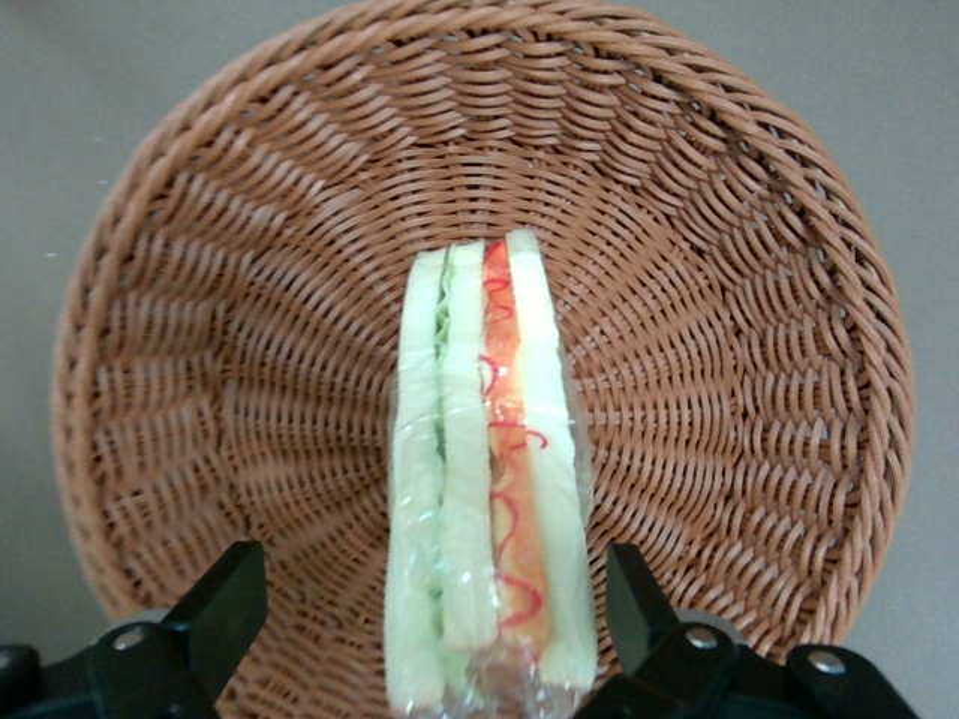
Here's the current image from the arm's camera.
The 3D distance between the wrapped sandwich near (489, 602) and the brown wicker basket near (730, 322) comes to 158 mm.
